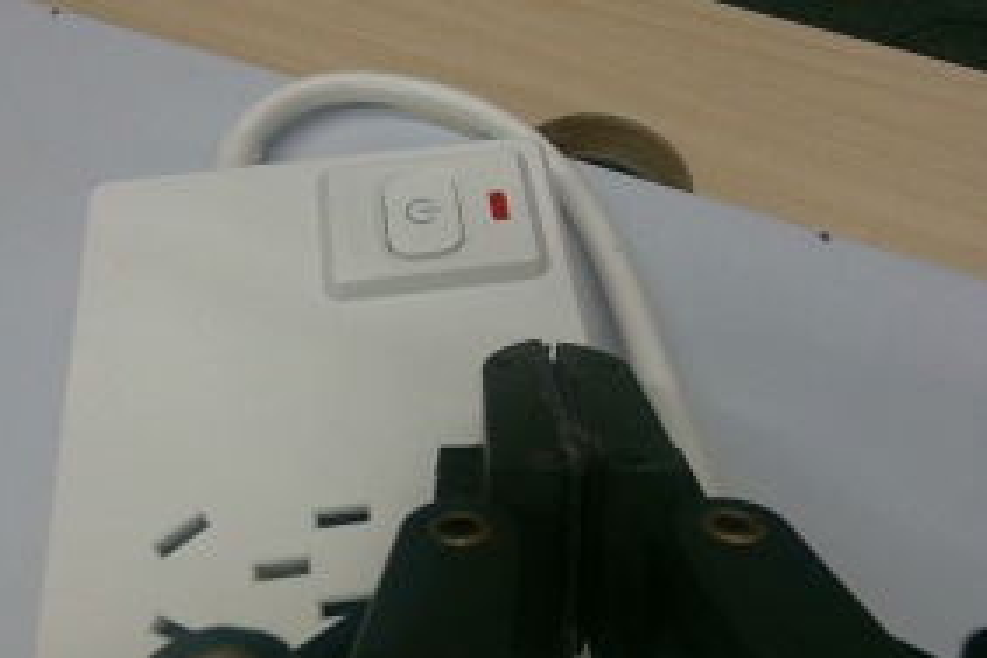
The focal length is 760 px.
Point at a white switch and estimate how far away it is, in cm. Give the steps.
Location: (425, 211)
Endpoints: (388, 217), (461, 210)
Size in pixels = √((461 − 388)² + (217 − 210)²) = 73 px
Real size ≈ 1.3 cm
Distance = focal length × real size / size in pixels = 760 × 1.3 / 73 = 13.5 cm
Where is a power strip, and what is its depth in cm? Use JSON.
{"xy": [309, 288], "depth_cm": 13.0}
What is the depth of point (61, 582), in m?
0.108
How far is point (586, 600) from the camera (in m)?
0.079
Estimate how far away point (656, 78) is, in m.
0.221
